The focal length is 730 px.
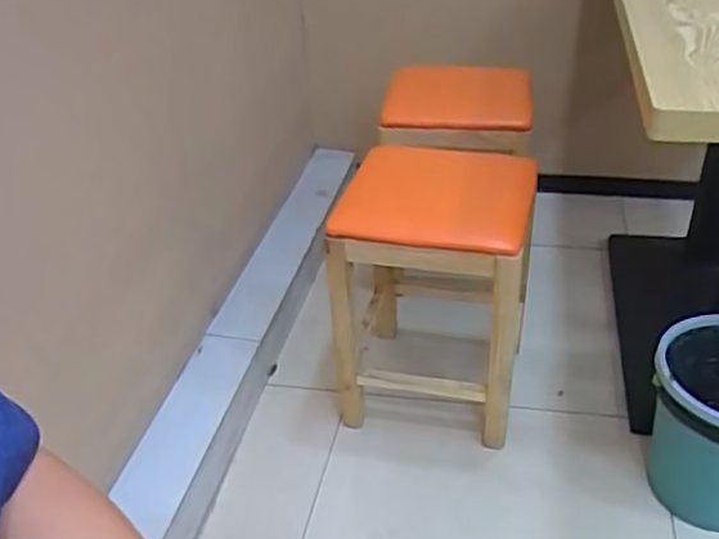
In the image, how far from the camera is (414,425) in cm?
137.1

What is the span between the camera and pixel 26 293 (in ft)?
4.59

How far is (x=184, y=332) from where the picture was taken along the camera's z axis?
127.4 cm

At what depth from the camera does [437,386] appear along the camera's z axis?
4.228ft

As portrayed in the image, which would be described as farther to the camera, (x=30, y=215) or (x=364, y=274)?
(x=364, y=274)

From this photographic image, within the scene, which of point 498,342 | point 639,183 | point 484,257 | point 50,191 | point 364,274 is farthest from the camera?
point 639,183

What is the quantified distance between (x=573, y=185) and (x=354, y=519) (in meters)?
1.31

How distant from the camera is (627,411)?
1.37 metres

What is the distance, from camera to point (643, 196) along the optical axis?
2.09 meters

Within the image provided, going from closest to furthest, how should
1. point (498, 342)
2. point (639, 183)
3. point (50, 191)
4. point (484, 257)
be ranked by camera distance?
1. point (484, 257)
2. point (498, 342)
3. point (50, 191)
4. point (639, 183)

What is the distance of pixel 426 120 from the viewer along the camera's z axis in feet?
4.89

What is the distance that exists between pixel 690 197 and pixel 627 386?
87.7 centimetres

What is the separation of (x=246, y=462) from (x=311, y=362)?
0.892ft

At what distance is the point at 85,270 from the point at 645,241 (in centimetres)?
139.2

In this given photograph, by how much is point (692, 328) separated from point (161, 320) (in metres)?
0.92

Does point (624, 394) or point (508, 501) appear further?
point (624, 394)

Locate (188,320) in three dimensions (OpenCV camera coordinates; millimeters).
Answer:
(-292, 90, 1280)

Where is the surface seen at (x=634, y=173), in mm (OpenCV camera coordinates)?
(784, -274, 2047)

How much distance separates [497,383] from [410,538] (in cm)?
29.8

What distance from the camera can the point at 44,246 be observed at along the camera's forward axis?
4.514 feet

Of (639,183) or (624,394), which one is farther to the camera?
(639,183)

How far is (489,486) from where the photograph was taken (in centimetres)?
126.6

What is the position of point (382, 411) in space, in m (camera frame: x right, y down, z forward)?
(0.046, 0.274, 1.403)
